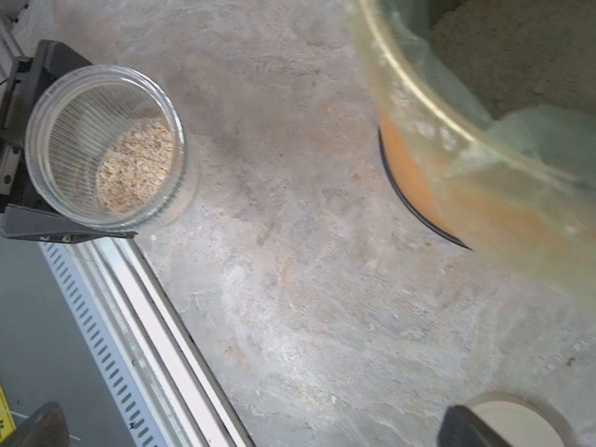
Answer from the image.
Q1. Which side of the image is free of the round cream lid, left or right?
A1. Left.

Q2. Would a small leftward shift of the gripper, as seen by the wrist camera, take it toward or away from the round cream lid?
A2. Away from.

